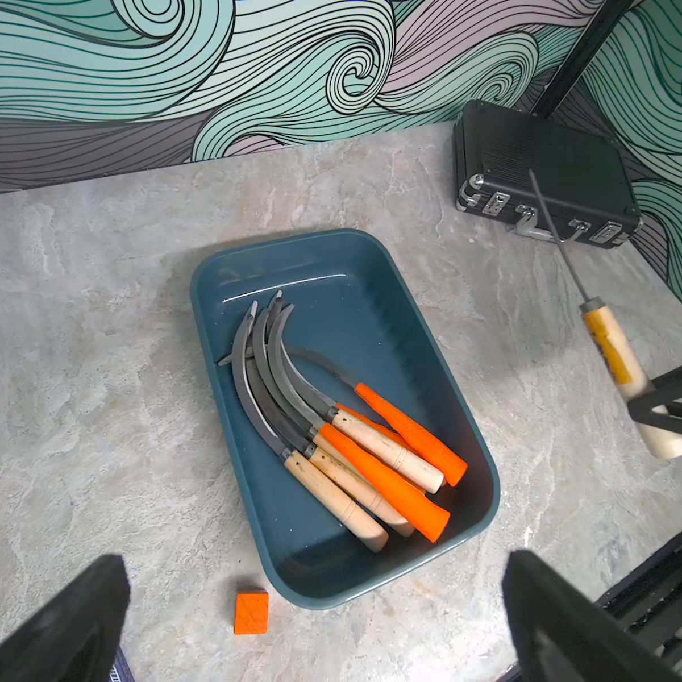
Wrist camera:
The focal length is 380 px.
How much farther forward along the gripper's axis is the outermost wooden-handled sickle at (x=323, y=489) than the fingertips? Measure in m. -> 0.237
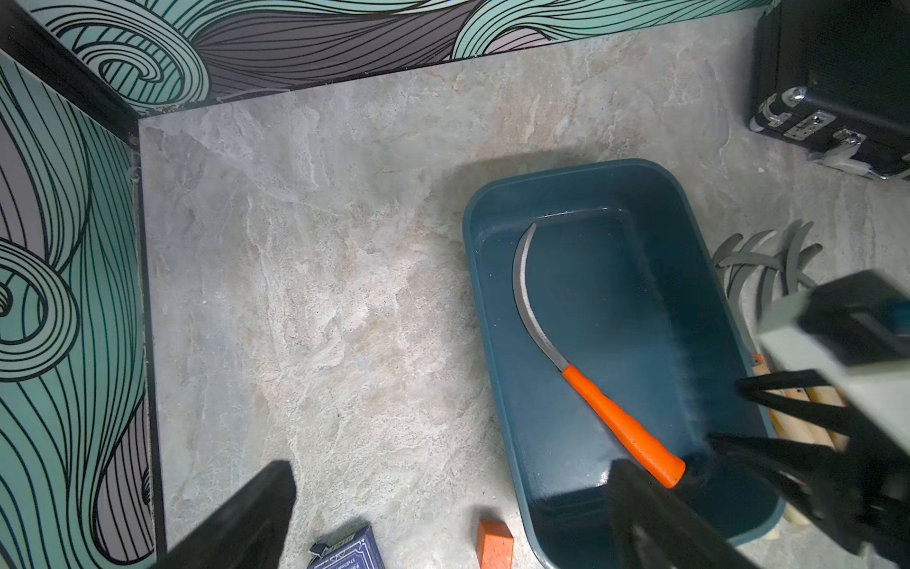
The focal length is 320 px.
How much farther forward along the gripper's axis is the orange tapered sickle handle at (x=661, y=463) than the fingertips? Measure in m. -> 0.151
